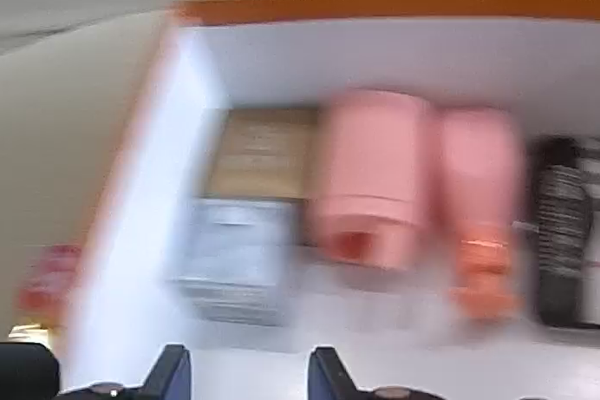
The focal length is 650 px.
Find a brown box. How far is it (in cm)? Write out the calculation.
Position in the image: (267, 153)
Edges: (213, 150), (316, 155)
Apparent span = √((316 − 213)² + (155 − 150)²) = 103 px
Real span ≈ 6.0 cm
Distance from the camera = focal length × real span / apparent span = 650 × 6.0 / 103 = 37.9 cm
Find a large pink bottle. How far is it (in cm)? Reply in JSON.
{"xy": [371, 179], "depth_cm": 32.8}
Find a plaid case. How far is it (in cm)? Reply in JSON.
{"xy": [592, 231], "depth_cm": 31.6}
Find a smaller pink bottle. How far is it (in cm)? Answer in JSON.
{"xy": [479, 192], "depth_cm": 32.7}
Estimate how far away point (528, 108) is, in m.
0.345
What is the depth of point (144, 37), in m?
0.543
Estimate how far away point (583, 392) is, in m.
0.277
